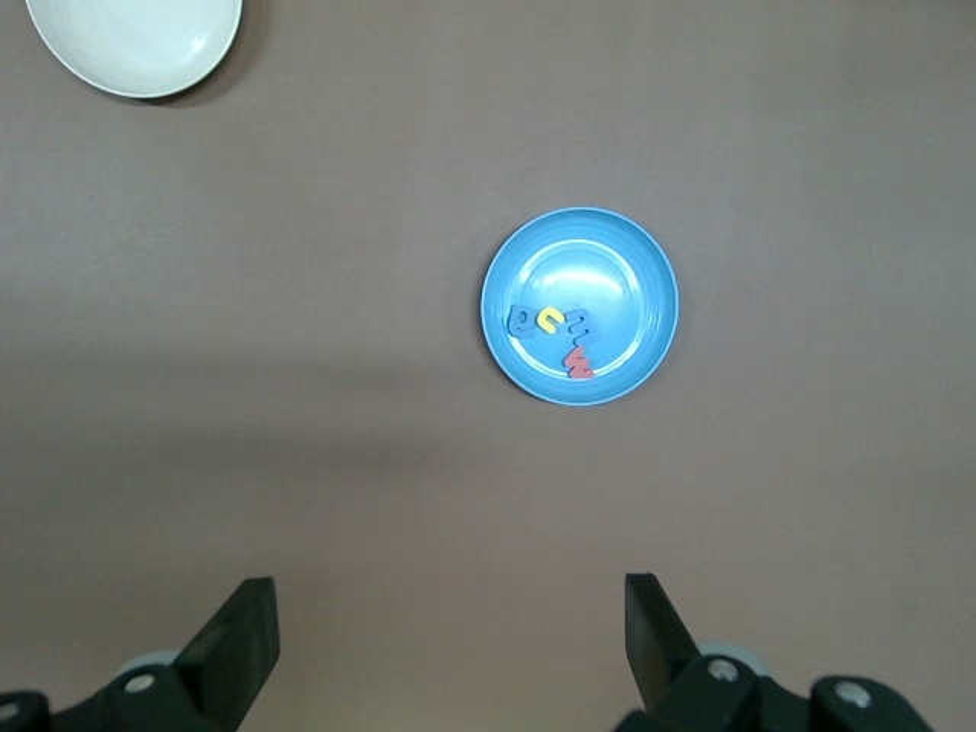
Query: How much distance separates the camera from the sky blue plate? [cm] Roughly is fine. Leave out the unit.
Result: 60
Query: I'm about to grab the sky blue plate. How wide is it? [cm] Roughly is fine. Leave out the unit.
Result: 20
